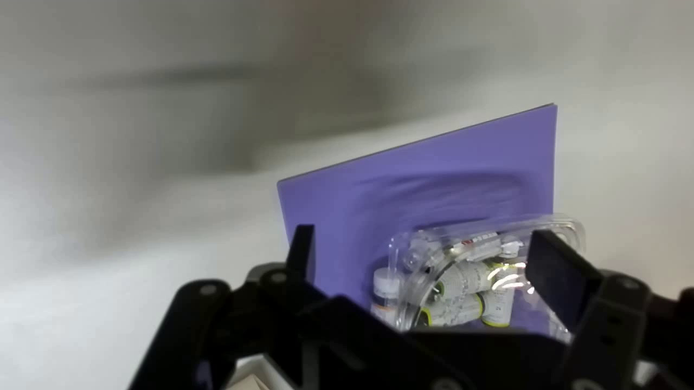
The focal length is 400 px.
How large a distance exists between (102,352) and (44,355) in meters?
0.024

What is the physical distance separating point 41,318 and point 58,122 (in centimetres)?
9.3

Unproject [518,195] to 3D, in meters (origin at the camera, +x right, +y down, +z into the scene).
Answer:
(0.149, -0.002, 0.349)

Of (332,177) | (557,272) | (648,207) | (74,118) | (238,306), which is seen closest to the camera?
(238,306)

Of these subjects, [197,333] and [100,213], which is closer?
[197,333]

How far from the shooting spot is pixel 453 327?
328 millimetres

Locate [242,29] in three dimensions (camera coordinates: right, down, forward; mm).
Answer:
(-55, -86, 204)

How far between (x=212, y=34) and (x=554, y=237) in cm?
17.9

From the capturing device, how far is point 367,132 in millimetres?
257

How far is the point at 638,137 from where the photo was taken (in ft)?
1.446

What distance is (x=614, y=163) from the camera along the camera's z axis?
0.426 metres

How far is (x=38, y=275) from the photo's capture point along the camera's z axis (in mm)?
183

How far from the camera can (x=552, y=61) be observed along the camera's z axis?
1.103ft

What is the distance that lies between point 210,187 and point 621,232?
0.471 m

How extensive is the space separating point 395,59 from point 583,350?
0.697ft

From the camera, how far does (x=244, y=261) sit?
0.763 feet

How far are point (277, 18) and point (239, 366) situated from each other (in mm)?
204

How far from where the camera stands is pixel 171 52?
19.0 cm

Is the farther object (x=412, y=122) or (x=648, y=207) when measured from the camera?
(x=648, y=207)

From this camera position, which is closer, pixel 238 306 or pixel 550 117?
pixel 238 306

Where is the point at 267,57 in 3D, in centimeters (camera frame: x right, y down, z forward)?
(-4.3, -7.5, 21.3)

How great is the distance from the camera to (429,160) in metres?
0.288

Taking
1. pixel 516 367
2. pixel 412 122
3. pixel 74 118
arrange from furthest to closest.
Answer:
pixel 412 122 > pixel 74 118 > pixel 516 367
